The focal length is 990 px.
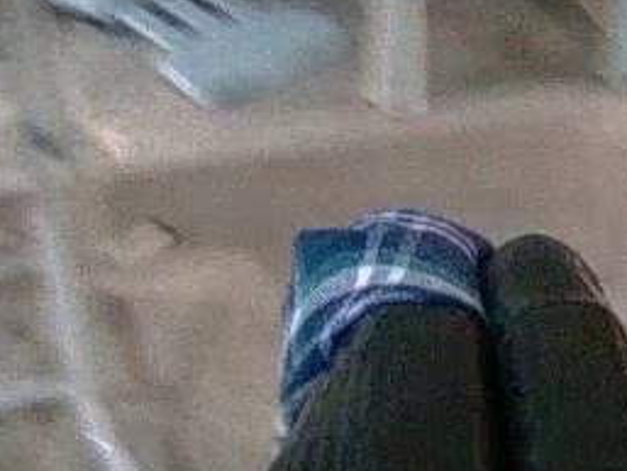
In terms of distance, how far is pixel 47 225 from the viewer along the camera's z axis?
0.947 metres

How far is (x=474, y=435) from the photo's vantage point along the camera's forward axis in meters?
0.065

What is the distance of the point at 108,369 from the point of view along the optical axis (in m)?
1.182

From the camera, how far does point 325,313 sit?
8.7cm

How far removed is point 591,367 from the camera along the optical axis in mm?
69

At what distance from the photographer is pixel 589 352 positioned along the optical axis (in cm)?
7.1

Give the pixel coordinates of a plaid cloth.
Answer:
(369, 276)

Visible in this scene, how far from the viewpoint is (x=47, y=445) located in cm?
109.6
